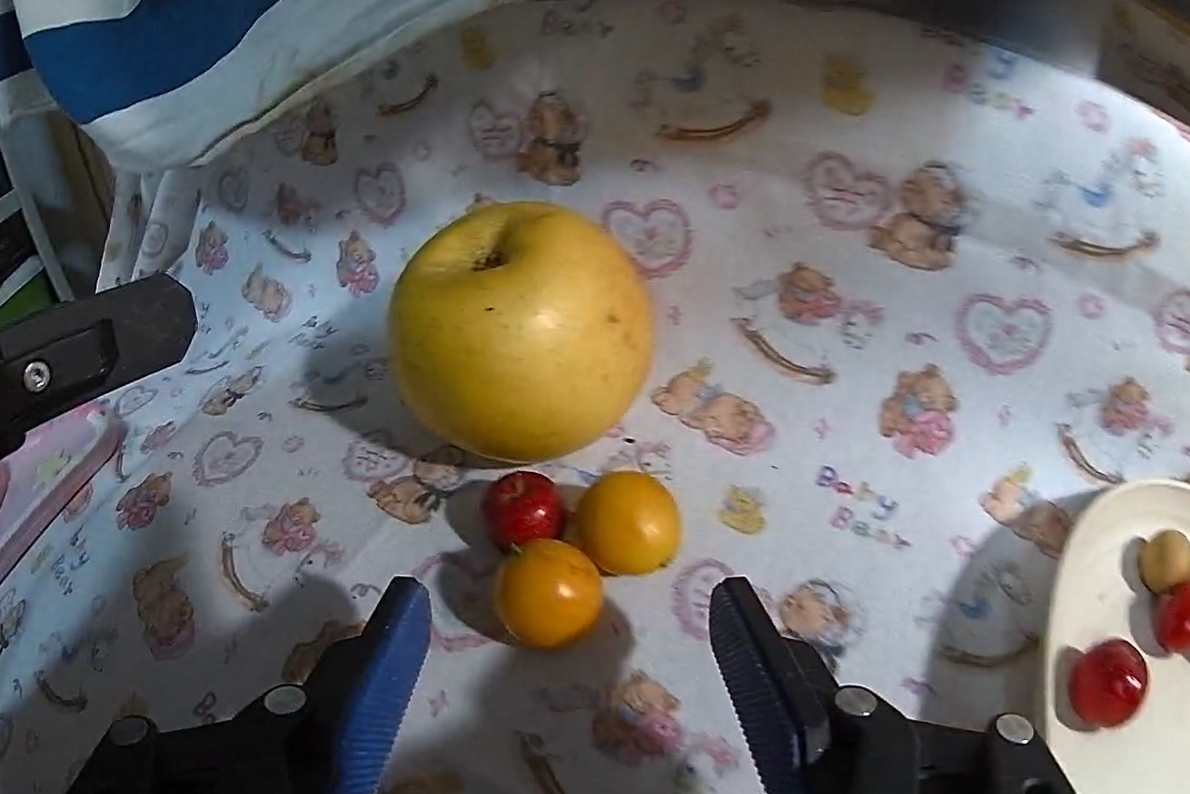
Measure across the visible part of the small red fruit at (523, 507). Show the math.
Actual span ~ 2.2 cm
Edge pixels: (486, 519), (561, 497)
Apparent span = sqrt((561 - 486)**2 + (519 - 497)**2) = 78 px
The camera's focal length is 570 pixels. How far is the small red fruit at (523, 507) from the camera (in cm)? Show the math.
Depth = focal length * actual span / apparent span = 570 * 2.2 / 78 = 16.1 cm
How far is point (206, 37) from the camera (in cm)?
15.0
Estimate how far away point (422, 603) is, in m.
0.11
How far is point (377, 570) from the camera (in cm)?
16.8
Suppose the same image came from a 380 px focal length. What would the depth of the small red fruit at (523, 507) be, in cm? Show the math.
Depth = focal length * actual span / apparent span = 380 * 2.2 / 78 = 10.7 cm
